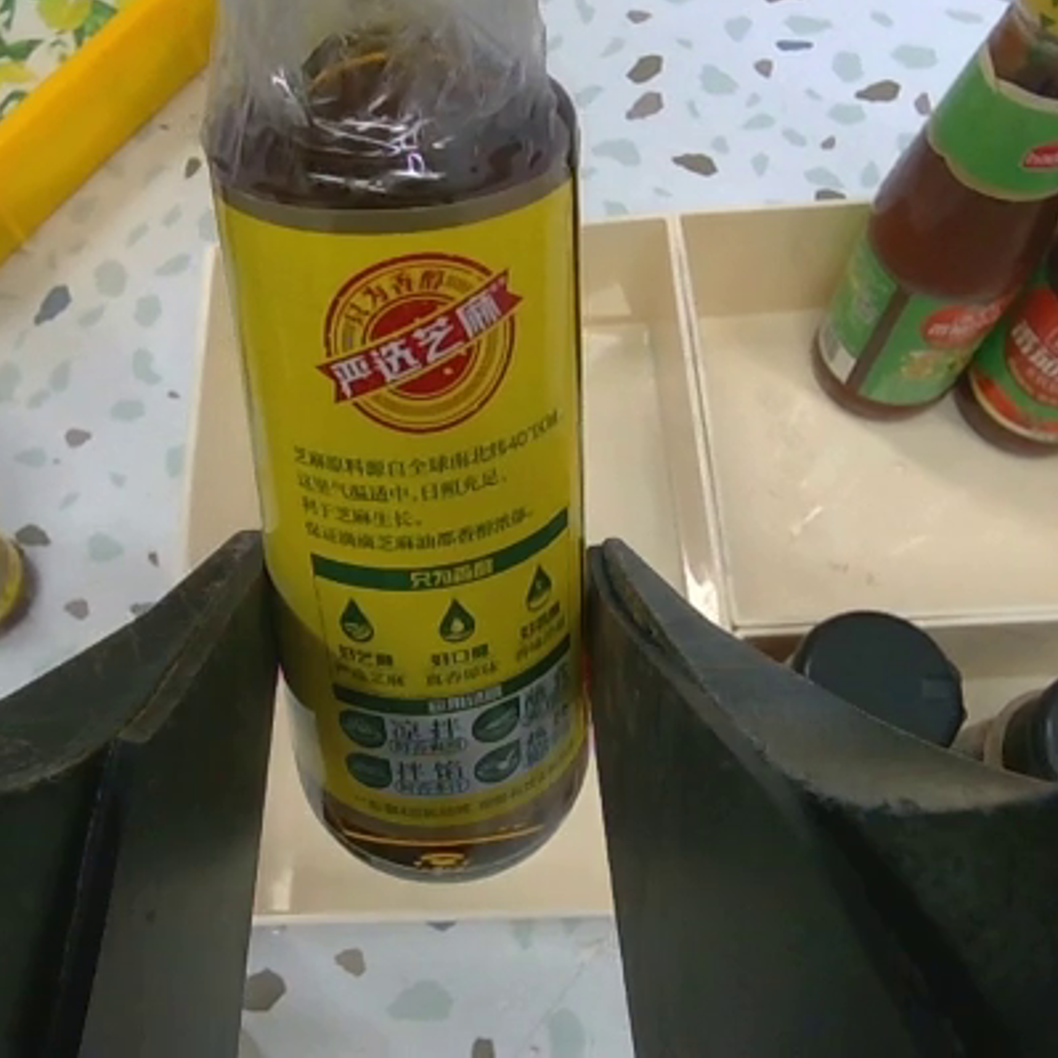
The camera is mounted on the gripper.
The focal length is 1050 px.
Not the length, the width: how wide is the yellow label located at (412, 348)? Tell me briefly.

I'd say 3.5 centimeters.

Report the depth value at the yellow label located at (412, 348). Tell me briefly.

It's roughly 10.0 centimeters from the lens.

